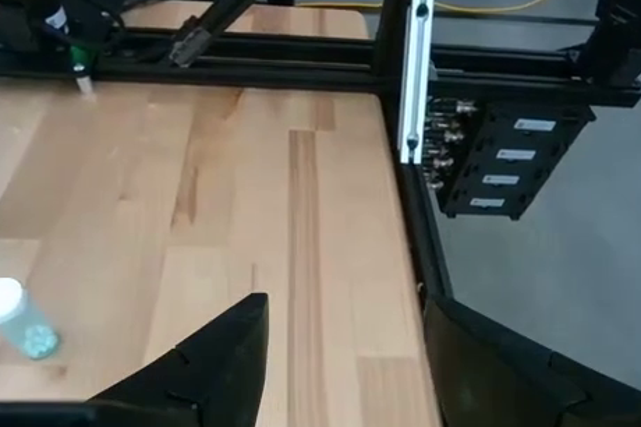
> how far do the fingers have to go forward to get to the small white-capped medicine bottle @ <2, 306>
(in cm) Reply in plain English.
Projected onto the approach axis, the distance from the fingertips to the small white-capped medicine bottle @ <2, 306> comes to 12.1 centimeters.
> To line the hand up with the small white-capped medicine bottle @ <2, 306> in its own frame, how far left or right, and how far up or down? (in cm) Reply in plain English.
Aligning the claw with the small white-capped medicine bottle @ <2, 306> in the end effector's frame takes 17.6 centimeters to the left and 6.1 centimeters down.
